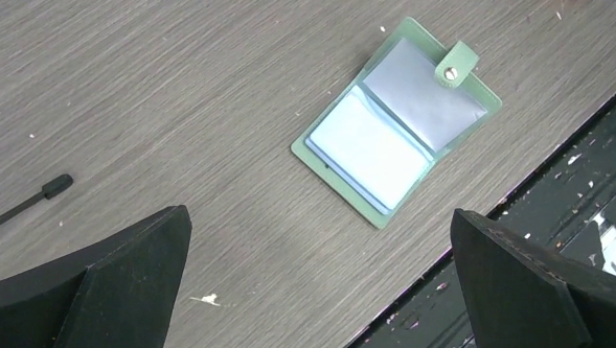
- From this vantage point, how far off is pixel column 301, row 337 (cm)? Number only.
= 36.6
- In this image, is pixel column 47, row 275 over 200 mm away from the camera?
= No.
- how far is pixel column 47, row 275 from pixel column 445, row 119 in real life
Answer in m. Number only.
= 0.332
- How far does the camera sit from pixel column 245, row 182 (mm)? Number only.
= 375
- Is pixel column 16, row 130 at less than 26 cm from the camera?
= No.
